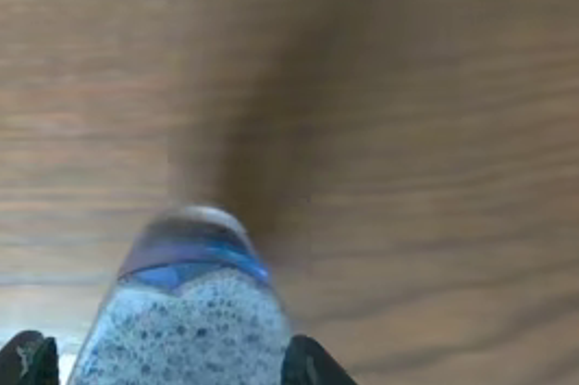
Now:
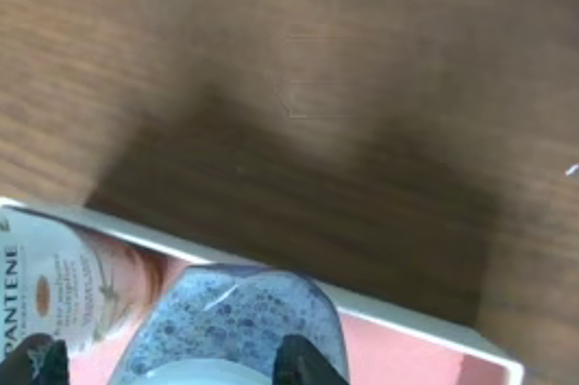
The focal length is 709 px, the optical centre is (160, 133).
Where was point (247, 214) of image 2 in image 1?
out of view
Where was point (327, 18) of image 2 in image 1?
out of view
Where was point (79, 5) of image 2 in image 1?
out of view
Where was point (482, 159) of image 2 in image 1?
out of view
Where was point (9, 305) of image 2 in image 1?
out of view
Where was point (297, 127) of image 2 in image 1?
out of view
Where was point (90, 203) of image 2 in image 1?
out of view
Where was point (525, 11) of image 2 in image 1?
out of view
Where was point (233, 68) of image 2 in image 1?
out of view
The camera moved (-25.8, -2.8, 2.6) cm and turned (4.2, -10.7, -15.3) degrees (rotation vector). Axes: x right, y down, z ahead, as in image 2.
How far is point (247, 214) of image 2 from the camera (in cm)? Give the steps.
In image 1: out of view, so can't triangulate
Depth ≈ 33.8 cm
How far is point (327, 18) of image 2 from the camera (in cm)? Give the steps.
In image 1: out of view, so can't triangulate
Depth ≈ 34.3 cm
